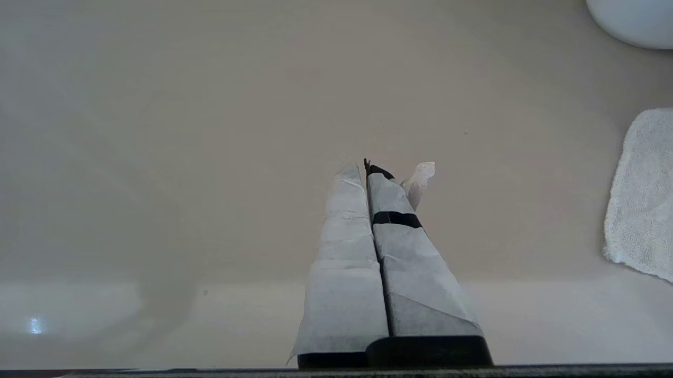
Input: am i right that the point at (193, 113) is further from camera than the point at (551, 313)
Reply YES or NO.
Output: YES
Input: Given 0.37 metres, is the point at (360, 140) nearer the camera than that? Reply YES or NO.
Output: YES
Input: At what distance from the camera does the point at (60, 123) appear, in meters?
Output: 0.268
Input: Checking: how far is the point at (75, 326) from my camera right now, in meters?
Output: 0.223
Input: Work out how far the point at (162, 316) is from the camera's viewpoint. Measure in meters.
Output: 0.224
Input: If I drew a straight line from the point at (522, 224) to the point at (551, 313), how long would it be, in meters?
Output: 0.061
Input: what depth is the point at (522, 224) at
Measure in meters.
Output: 0.240
